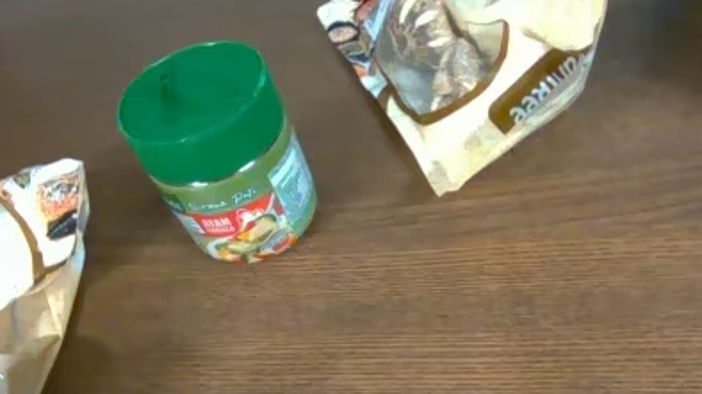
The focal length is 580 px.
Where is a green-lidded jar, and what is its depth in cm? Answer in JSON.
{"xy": [202, 120], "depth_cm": 22.8}
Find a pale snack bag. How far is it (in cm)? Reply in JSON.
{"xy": [471, 59], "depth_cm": 29.5}
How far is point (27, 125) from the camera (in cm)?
40.4
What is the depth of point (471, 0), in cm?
32.2
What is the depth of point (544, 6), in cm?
30.1
